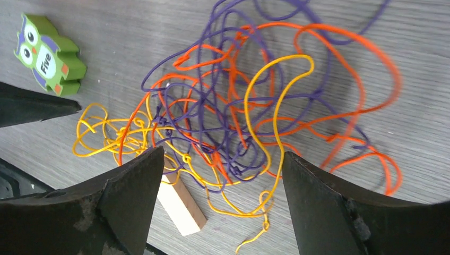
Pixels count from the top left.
Query: Need the left-right offset of the wooden block at 175,198 wrt the fingertips. Measure in millimetres.
Result: Should be 43 millimetres left.
Query: How far are the gripper fingertips from the owl tag, in millimetres?
Result: Around 196 millimetres to the owl tag.
